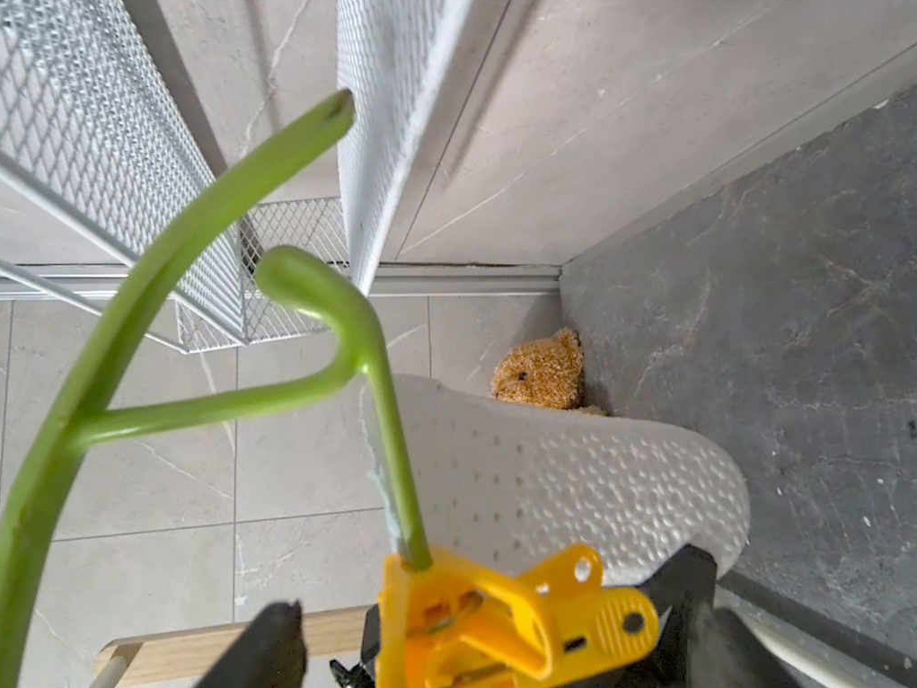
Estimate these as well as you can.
Estimate how much forward motion is left before the fingertips draw even with the yellow clip @ column 485, row 638. Measure in mm. Reply in plain English.
Approximately 28 mm.
Is the yellow clip @ column 485, row 638 left or right of the gripper, and by how much (mm)? Reply in plain English.
It comes to 5 mm left.
For alignment with the yellow clip @ column 485, row 638, how much vertical motion in the tool frame does the gripper need (mm)? Reply in plain English.
Around 41 mm down, I think.
